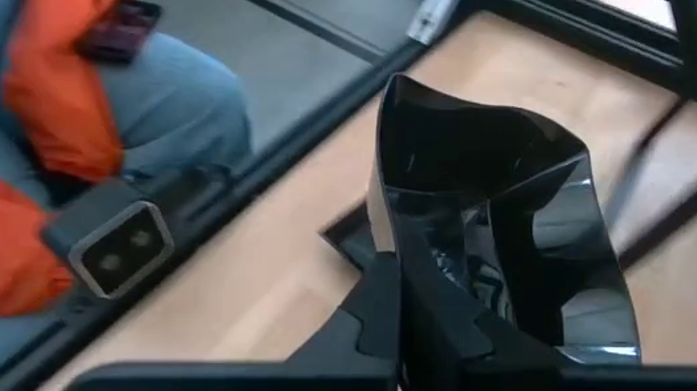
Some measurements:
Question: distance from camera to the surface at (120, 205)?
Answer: about 19.6 cm

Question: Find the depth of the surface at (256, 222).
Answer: about 26.6 cm

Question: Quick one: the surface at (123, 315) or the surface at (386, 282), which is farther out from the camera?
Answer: the surface at (123, 315)

